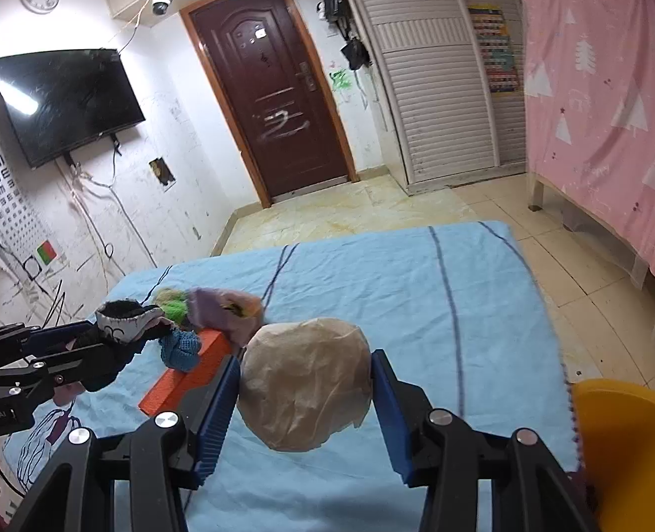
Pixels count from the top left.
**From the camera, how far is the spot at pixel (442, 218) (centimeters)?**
176.5

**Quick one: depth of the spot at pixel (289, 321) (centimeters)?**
25.4

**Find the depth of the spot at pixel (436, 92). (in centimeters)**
169.5

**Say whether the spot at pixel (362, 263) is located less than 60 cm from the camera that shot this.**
yes

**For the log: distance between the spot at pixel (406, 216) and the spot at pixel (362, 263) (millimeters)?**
1695

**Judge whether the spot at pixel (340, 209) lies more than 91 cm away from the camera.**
yes

